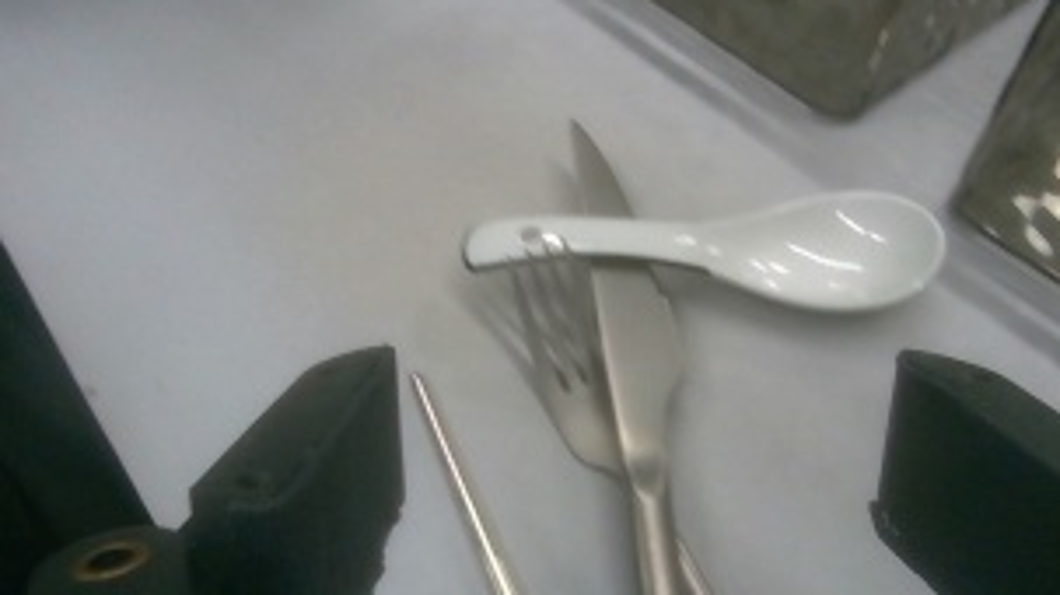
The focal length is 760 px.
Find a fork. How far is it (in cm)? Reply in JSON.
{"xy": [550, 281], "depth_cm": 22.2}
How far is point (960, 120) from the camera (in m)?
0.265
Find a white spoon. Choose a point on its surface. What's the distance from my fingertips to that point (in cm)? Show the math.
Where the fingertips would meet: pixel (632, 387), depth ~ 11.2 cm
White spoon: pixel (834, 250), depth ~ 22.0 cm
Ahead = object depth - fingertip depth = 22.0 - 11.2 = 10.8 cm
Right of the fingertips ~ 6.7 cm
Down from the fingertips ~ -3.3 cm
Straight-line distance = sqrt(ahead**2 + right**2 + down**2) = sqrt(10.8**2 + 6.7**2 + (-3.3)**2) = 13.1 cm
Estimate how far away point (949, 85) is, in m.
0.274
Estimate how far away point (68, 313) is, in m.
0.234
